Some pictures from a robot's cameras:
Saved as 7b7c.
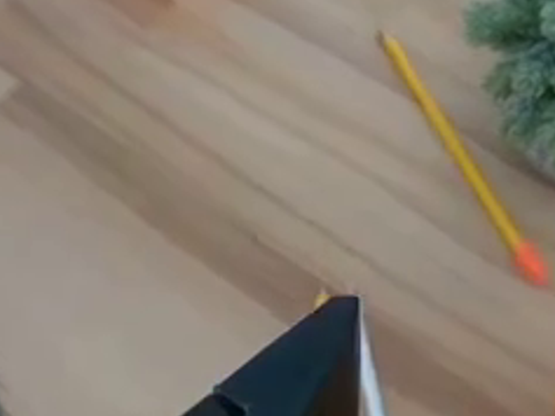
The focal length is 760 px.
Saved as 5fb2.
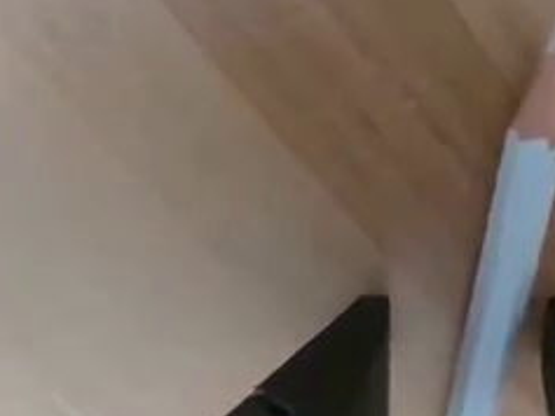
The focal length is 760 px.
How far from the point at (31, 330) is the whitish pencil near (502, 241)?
0.062 meters
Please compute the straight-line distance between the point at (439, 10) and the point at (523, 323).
0.041 meters
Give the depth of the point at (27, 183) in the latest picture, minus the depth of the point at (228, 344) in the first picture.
-0.282 meters
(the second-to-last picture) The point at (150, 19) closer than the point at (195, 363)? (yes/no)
No
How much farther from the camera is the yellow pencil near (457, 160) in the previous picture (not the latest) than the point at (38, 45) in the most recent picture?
0.319 meters
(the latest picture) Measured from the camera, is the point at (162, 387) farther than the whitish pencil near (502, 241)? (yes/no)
Yes
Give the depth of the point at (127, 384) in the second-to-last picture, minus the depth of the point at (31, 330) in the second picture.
0.268 meters
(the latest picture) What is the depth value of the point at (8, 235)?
0.100 meters
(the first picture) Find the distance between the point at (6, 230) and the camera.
0.417 meters
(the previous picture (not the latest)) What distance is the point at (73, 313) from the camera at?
0.393 meters
